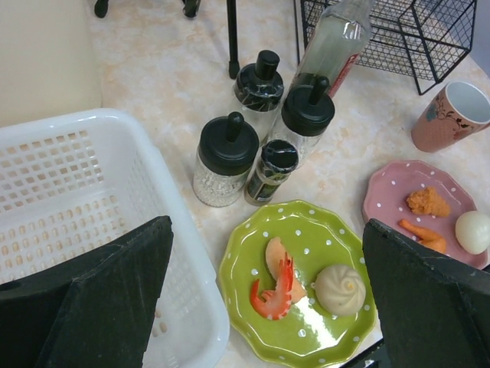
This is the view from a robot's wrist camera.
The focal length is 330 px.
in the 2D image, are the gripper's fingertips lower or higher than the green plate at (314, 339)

higher

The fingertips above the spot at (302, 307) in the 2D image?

yes

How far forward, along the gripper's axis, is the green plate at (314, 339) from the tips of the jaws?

approximately 25 millimeters

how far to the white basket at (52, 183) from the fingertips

approximately 303 millimeters

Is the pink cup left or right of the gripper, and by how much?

275 millimeters to the right

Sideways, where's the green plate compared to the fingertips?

56 millimeters to the right

